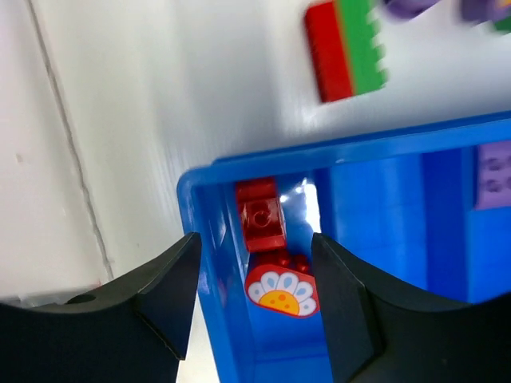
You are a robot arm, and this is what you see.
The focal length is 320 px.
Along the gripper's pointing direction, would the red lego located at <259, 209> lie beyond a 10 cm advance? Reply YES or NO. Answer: NO
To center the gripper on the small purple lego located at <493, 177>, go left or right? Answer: right
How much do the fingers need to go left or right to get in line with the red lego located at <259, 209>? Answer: 0.2 cm right
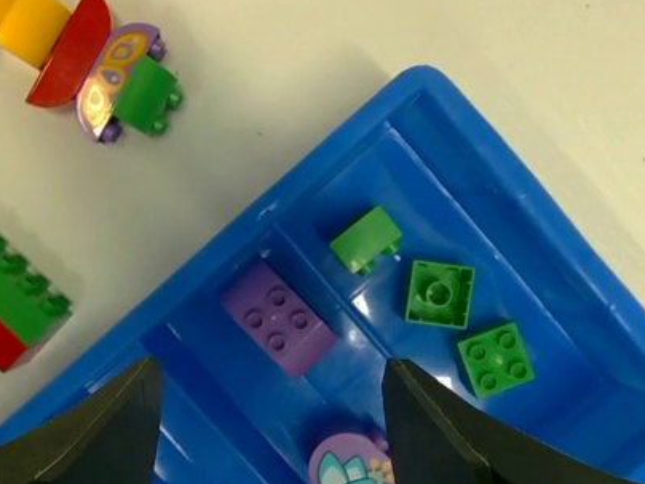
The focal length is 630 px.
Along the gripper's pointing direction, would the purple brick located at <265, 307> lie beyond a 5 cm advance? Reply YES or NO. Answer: YES
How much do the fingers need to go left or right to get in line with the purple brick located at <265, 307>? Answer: 0.5 cm left
